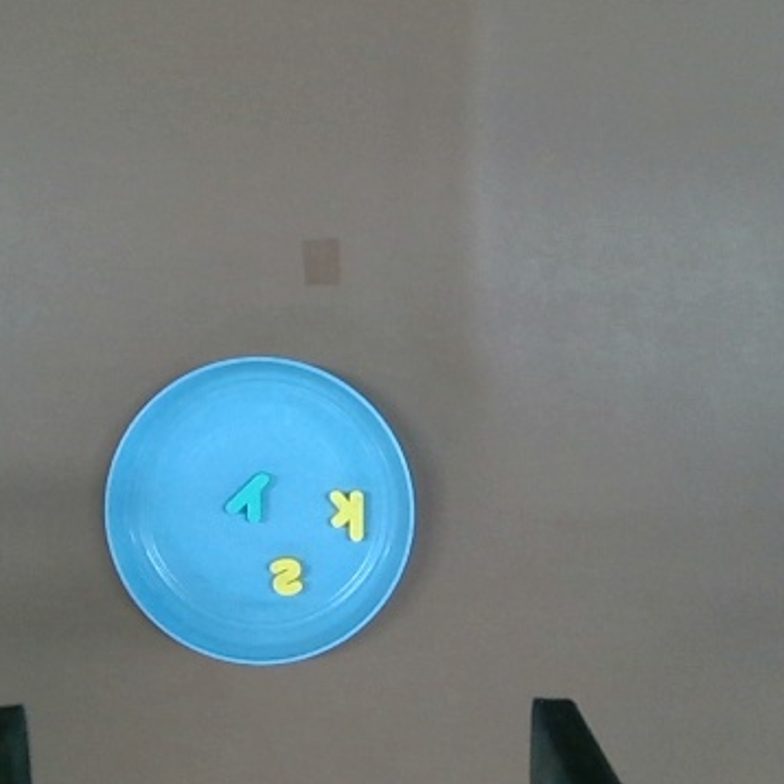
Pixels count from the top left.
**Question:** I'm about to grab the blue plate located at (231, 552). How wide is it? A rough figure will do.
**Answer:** Probably around 198 millimeters.

